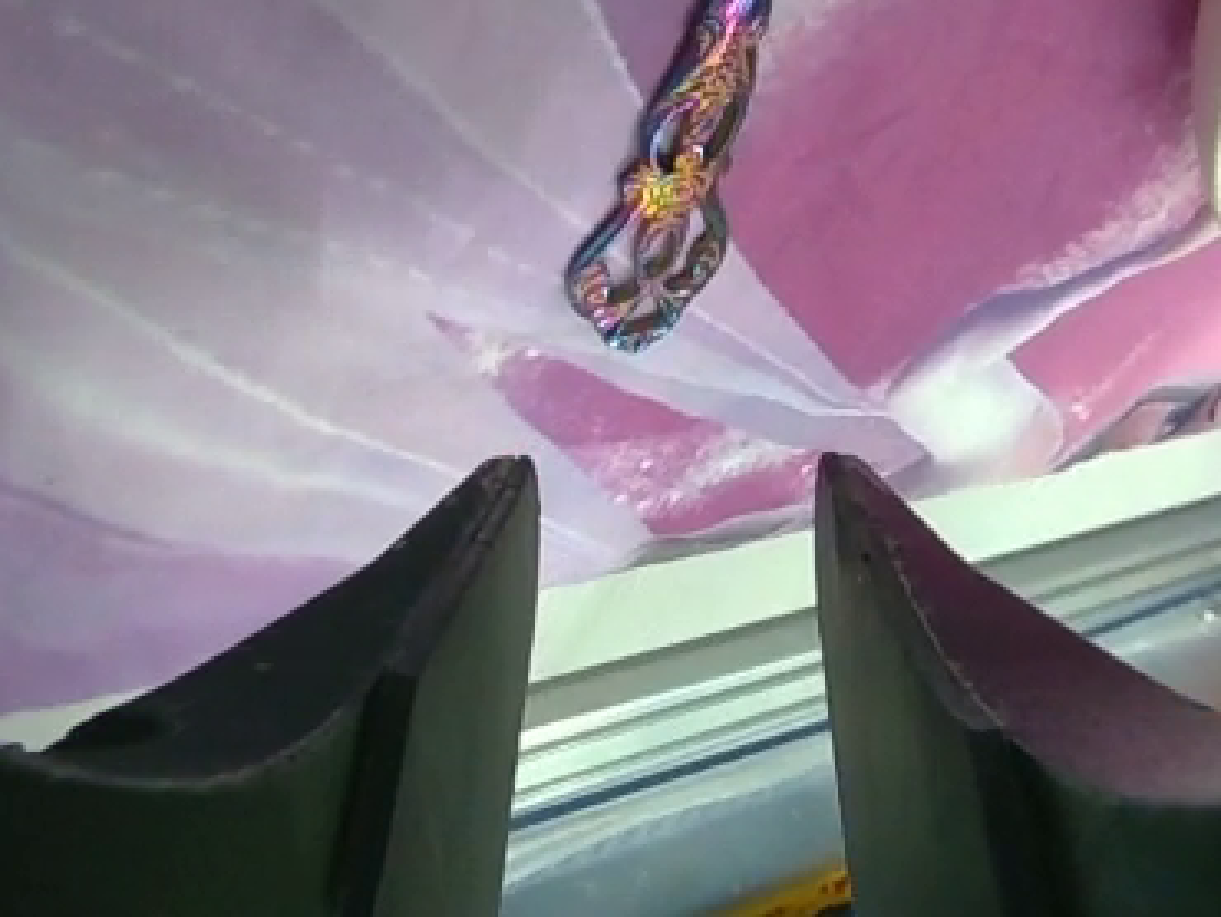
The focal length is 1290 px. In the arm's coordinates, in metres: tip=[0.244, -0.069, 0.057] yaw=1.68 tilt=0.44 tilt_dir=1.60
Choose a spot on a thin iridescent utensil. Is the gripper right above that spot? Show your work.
Thin iridescent utensil: pixel (628, 285)
Going straight down, the gripper lands at: (539, 239)
Offset right in the picture: about 0.013 m
Offset up in the picture: about -0.018 m
Picture right, in the arm's axes = (cos(yaw), sin(yaw)) = (cos(1.68), sin(1.68)) = (-0.109, 0.994)
Picture up, in the arm's axes = (-sin(yaw), cos(yaw)) = (-0.994, -0.109)
Move = offset right * picture right + offset up * picture up = 0.013 * (-0.109, 0.994) + (-0.018) * (-0.994, -0.109) = (0.016, 0.015) m
New position = tip + move = (0.244, -0.069) + (0.016, 0.015) = (0.260, -0.054) m
Length of the move = sqrt(0.016^2 + 0.015^2) = 0.022 m
Lined up (within 0.02 m)? 0.022 >= 0.02, so no
